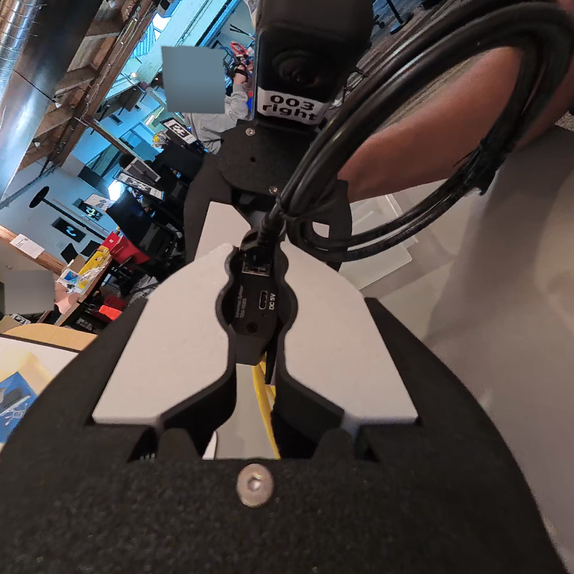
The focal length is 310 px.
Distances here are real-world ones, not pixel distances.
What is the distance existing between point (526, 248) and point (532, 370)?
0.121 m

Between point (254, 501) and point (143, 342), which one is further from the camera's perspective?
point (143, 342)

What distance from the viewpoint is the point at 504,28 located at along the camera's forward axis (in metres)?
0.069

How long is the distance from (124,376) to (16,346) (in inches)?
17.87

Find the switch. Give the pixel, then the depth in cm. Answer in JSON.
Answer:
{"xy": [252, 308], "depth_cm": 14.0}

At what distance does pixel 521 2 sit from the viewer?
0.070 metres

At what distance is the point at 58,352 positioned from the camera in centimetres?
39.9

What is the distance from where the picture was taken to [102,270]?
2532 mm

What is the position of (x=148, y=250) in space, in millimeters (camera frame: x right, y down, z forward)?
(-1258, -342, 2684)

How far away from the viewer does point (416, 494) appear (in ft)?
0.171

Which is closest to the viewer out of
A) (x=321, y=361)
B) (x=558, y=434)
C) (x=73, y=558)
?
(x=73, y=558)

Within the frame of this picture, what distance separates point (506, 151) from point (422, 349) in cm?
9.0

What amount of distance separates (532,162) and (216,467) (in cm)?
45.7

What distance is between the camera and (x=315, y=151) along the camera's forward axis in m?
0.089

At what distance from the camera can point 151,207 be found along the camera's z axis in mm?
3506

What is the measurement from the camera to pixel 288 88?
14.8cm

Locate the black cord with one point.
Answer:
[451, 79]

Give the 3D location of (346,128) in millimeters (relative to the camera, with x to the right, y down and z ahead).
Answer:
(15, -41, 80)

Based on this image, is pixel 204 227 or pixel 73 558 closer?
pixel 73 558
